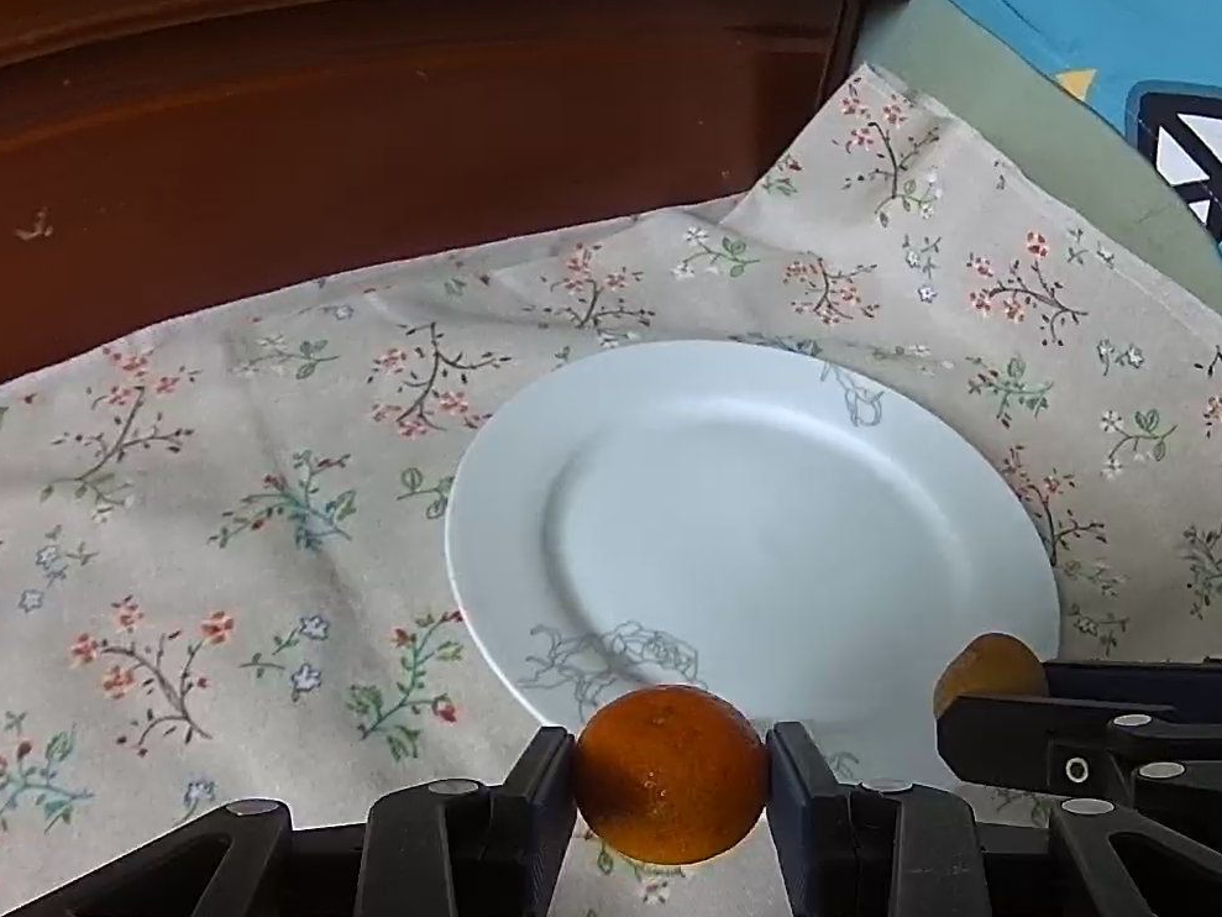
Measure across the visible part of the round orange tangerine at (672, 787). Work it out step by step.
Physical size ≈ 2.9 cm
Edge pixels: (672, 685), (672, 866)
Size in the image = 866 − 685 = 181 px
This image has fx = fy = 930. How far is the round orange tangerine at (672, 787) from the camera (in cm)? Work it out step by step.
Distance = focal length × physical size / size in the image = 930 × 2.9 / 181 = 14.9 cm
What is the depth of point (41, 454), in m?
0.284
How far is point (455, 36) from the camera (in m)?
0.314
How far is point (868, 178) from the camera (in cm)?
42.0
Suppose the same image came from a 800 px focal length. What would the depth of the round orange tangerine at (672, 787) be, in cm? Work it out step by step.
Distance = focal length × physical size / size in the image = 800 × 2.9 / 181 = 12.8 cm
